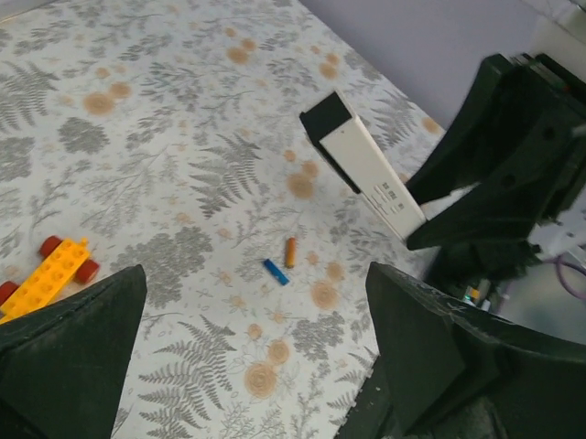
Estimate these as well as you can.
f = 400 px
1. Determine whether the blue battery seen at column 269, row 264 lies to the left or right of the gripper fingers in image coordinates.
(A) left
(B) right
(B) right
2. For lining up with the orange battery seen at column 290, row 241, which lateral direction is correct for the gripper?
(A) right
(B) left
(A) right
